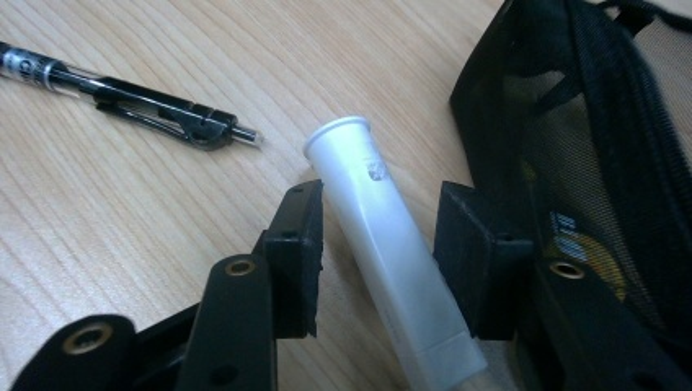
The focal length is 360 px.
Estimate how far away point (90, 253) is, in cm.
11.2
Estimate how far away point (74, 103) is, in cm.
13.3
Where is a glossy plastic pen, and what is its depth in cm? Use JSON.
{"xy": [129, 101], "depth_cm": 12.9}
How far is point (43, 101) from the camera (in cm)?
13.1
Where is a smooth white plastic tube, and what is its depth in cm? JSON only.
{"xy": [384, 237], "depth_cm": 11.1}
